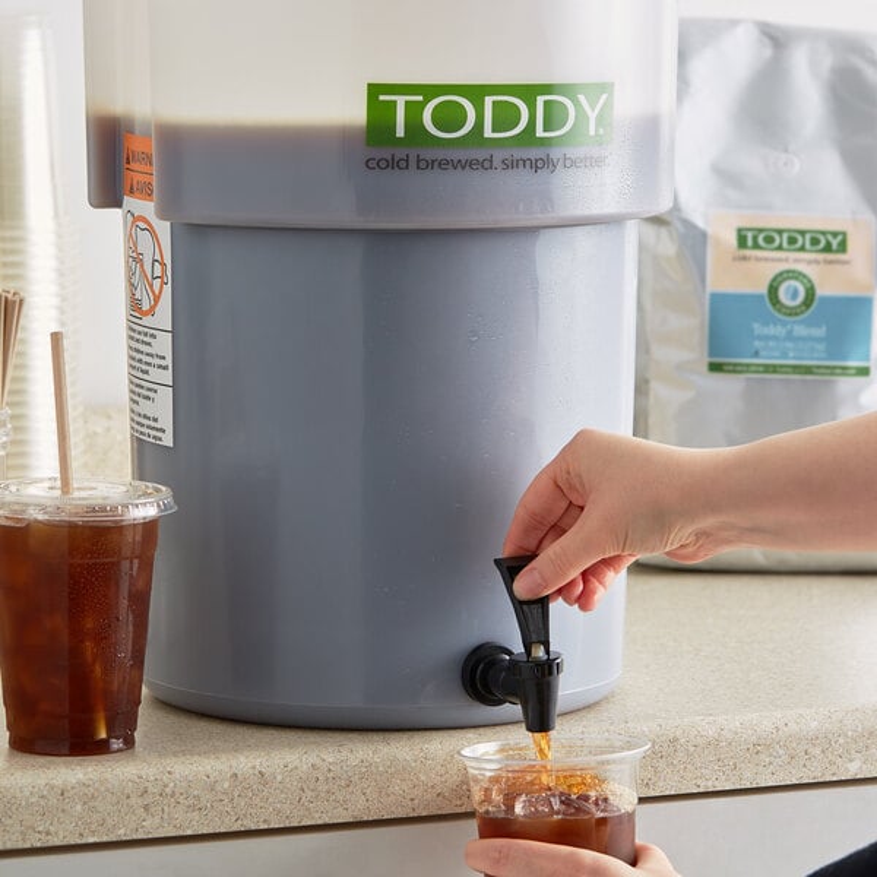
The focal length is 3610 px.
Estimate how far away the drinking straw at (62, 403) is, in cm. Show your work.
Edge pixels: (56, 331), (67, 495)
Actual span ≈ 8.6 cm
Span in pixels = √((67 - 56)² + (495 - 331)²) = 164 px
Depth = focal length · actual span / span in pixels = 3610 · 8.6 / 164 = 189.3 cm
